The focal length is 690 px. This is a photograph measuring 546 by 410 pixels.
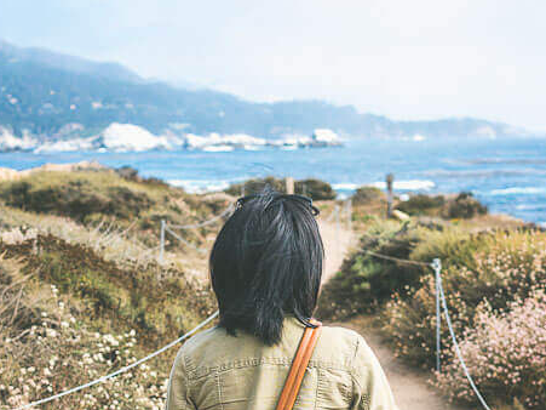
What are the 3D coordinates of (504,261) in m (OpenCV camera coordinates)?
(2.99, 0.74, 8.85)

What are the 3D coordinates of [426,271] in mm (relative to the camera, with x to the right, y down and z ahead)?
(2423, 1052, 10785)

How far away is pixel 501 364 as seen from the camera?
7.05m

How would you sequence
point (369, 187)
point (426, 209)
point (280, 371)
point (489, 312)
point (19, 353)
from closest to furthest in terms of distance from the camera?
point (280, 371), point (19, 353), point (489, 312), point (426, 209), point (369, 187)

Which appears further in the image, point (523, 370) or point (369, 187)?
point (369, 187)

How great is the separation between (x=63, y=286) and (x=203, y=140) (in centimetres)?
5629

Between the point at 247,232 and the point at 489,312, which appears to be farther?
the point at 489,312

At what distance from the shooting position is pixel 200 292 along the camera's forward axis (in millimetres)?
8981

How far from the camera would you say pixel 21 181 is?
1841 centimetres

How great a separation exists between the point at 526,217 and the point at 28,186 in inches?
1406

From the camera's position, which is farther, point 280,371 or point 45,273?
point 45,273

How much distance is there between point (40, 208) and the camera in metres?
16.5

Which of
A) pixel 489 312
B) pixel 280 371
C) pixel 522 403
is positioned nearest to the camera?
pixel 280 371

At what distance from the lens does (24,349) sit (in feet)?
18.5

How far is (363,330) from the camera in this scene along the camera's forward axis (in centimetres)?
1055

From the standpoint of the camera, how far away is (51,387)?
526 cm

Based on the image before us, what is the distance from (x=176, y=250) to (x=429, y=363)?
7578 mm

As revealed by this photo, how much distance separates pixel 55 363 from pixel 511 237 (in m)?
6.61

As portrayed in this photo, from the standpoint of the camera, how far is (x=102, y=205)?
16.9 meters

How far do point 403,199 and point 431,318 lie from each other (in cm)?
2512

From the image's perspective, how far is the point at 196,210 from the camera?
21.6 meters

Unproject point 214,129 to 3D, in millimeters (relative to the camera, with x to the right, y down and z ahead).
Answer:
(-4367, -5557, 52780)

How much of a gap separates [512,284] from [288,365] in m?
7.64
